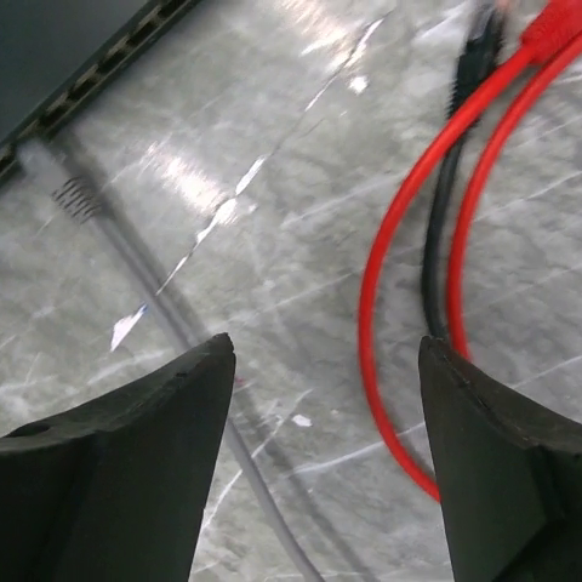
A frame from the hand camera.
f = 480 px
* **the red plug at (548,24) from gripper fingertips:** 12.6 cm
